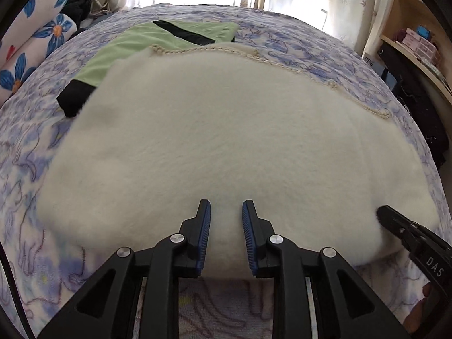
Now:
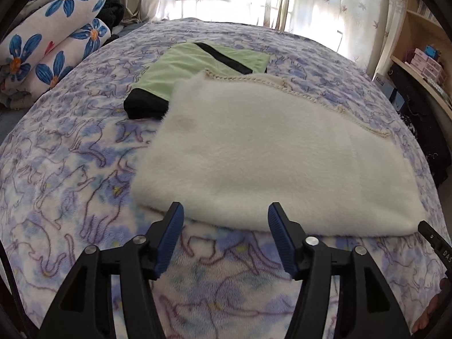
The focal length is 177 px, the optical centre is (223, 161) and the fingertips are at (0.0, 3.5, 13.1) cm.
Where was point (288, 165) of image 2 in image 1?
[257, 164]
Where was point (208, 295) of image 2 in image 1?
out of view
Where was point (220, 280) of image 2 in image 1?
out of view
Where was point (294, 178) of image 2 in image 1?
[266, 190]
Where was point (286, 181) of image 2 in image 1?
[252, 195]
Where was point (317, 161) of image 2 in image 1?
[305, 155]
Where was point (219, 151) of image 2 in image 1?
[143, 151]
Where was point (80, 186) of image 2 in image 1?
[17, 205]
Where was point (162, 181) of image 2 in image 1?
[64, 204]
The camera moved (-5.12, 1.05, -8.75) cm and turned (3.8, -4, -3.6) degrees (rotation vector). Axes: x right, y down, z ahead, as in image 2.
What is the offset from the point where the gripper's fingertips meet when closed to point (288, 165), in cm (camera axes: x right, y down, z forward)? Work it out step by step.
Match in image 1: (257, 164)
Lens distortion: too large to triangulate
Depth by eye ≈ 22.8 cm
Right of the camera ≈ 8.8 cm
Down from the camera ≈ 0.5 cm
From the fingertips = (right, down, depth) - fingertips = (8.8, 0.5, 22.8) - (0.0, 3.5, 13.1) = (8.8, -3.0, 9.7) cm
If I closed now, would that point be between the fingertips? no
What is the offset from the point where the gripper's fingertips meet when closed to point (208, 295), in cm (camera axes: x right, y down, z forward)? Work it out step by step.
Match in image 1: out of view, so can't triangulate
Depth by eye ≈ 13.7 cm
Right of the camera ≈ -1.4 cm
Down from the camera ≈ 13.1 cm
From the fingertips = (right, down, depth) - fingertips = (-1.4, 13.1, 13.7) - (0.0, 3.5, 13.1) = (-1.4, 9.6, 0.6) cm
If I closed now, would that point be between the fingertips? no
